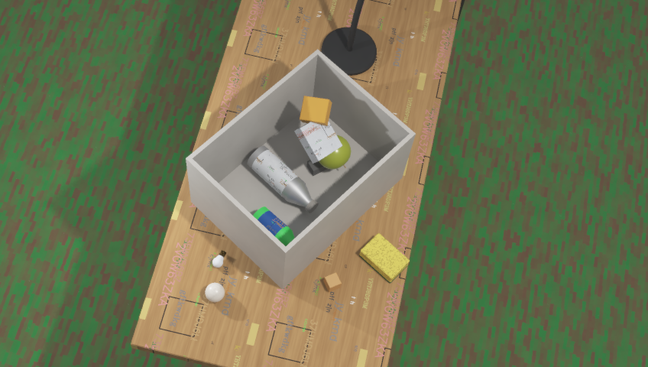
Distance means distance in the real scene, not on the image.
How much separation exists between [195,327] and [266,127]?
489 millimetres

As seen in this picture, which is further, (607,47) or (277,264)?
(607,47)

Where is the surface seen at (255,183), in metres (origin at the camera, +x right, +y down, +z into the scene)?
(-0.160, 0.001, 2.358)

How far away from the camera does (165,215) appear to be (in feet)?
9.722

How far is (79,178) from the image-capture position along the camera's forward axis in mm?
2997

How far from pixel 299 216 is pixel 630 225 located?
4.005 ft

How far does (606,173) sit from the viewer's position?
3125 millimetres

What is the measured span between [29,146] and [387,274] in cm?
132.9

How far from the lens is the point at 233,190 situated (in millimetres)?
2346

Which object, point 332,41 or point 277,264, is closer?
point 277,264

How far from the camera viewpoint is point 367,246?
227.4 cm

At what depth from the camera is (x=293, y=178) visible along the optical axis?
90.79 inches

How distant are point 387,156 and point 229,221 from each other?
373 mm

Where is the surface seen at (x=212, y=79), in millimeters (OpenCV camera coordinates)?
(-353, -326, 3176)

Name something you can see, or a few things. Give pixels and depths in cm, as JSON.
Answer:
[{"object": "block", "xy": [332, 282], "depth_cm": 223.7}, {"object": "box", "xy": [318, 140], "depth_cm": 223.9}]

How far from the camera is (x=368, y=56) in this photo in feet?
8.253

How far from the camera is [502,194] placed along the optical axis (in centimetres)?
306.8
